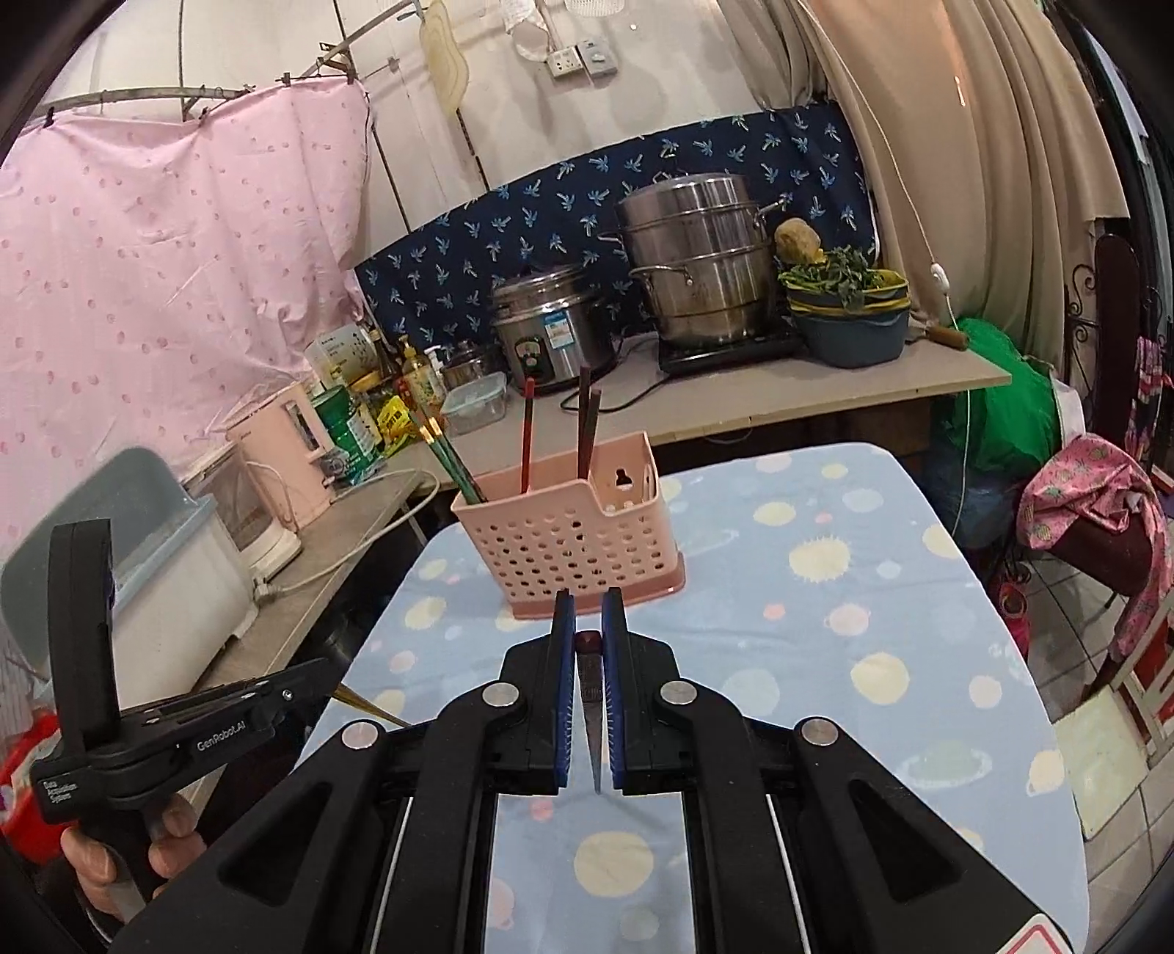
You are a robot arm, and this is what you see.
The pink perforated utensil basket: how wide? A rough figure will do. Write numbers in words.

eighteen centimetres

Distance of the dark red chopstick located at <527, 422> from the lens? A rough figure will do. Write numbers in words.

forty-two centimetres

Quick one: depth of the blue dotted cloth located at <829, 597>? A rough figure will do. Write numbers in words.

thirty-five centimetres

